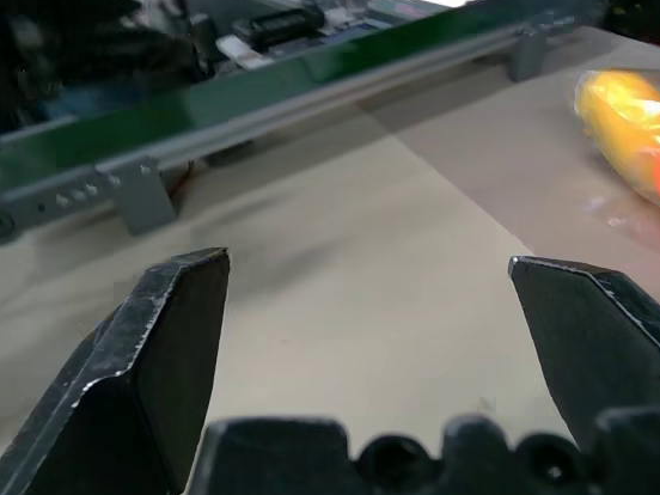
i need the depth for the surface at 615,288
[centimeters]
roughly 7.3 cm
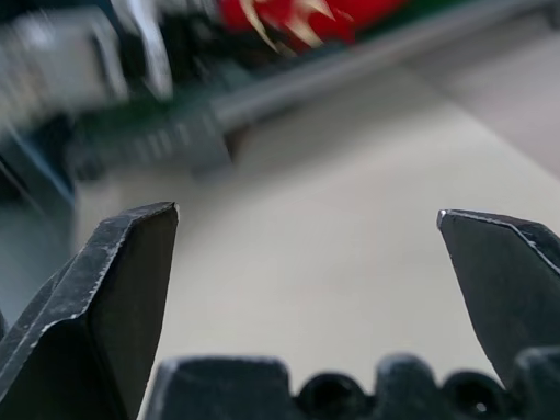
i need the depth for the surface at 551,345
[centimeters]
roughly 6.8 cm
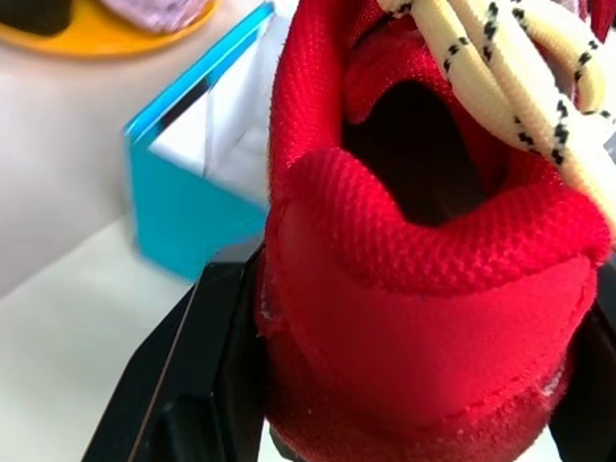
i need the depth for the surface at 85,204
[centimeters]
roughly 29.6 cm
